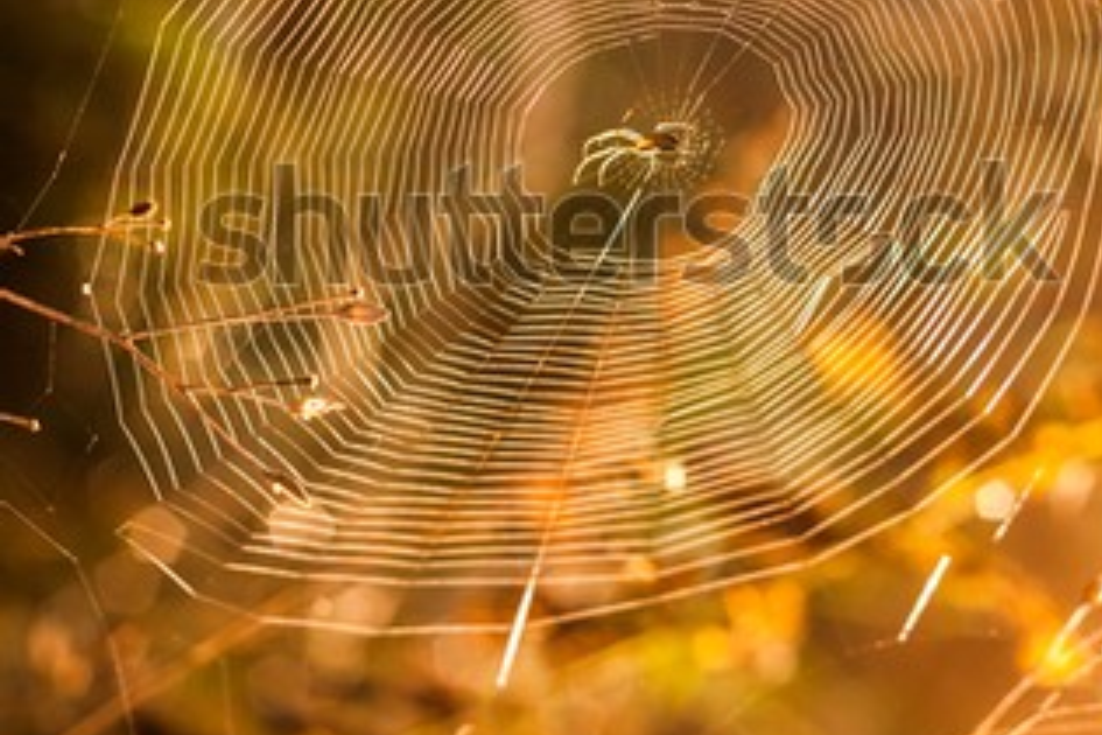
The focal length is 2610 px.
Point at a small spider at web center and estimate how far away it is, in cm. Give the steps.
Position in the image: (638, 155)
Edge pixels: (575, 169), (701, 145)
Size in the image = √((701 - 575)² + (169 - 145)²) = 128 px
True size ≈ 1.6 cm
Depth = focal length · true size / size in the image = 2610 · 1.6 / 128 = 32.6 cm
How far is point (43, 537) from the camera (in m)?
0.310
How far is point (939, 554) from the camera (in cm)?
32.9
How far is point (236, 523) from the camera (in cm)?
31.2
